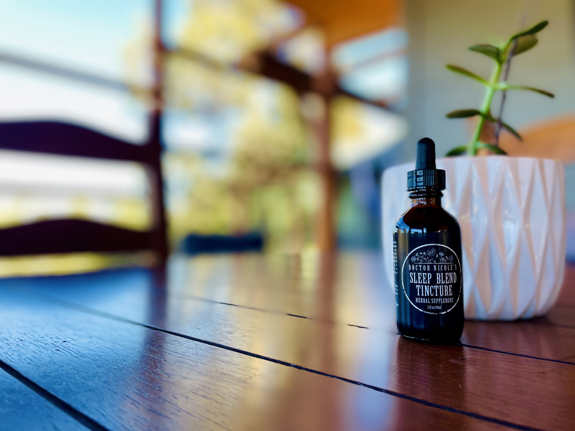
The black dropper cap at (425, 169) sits 14.3 inches from the camera.
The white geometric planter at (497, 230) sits 16.6 inches from the camera.
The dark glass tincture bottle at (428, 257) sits 14.1 inches from the camera.
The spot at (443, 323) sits 14.2 inches from the camera.
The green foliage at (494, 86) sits 17.0 inches from the camera.
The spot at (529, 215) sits 16.7 inches from the camera.
